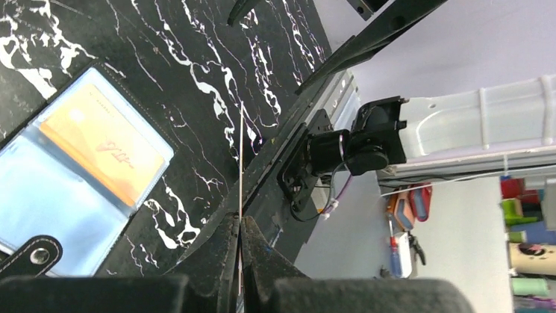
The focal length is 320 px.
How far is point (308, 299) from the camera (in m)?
0.03
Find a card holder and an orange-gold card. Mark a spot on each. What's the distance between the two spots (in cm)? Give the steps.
Card holder: at (60, 186), depth ≈ 21.9 cm
Orange-gold card: at (88, 128), depth ≈ 23.7 cm
Offset across the image ≈ 4.4 cm
Depth offset = 23.7 - 21.9 = 1.8 cm
Distance = √(offset across the image² + depth offset²) = √(4.4² + 1.8²) = 4.8 cm
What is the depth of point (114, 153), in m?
0.25
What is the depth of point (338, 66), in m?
0.25
